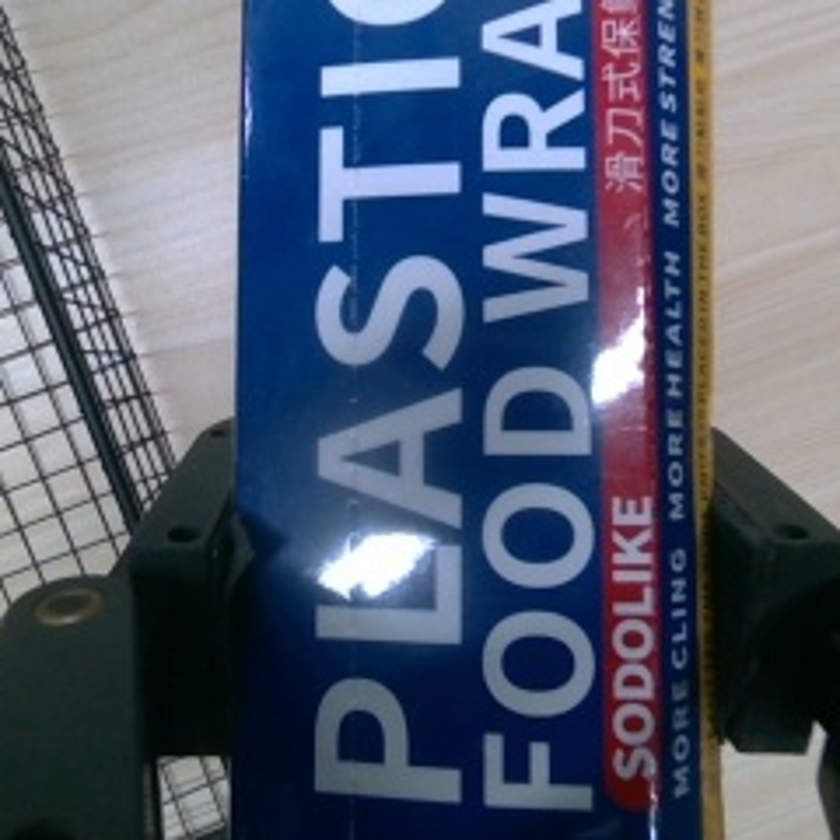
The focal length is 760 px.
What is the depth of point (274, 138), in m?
0.075
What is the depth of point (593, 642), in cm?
6.7
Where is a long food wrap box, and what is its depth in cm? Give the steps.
Position in the image: (477, 358)
Edge pixels: (239, 420), (705, 420)
Size in the image = 705 - 239 = 466 px
Actual size: about 4.4 cm
Distance from the camera = focal length * actual size / size in the image = 760 * 4.4 / 466 = 7.2 cm
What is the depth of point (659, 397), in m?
0.068
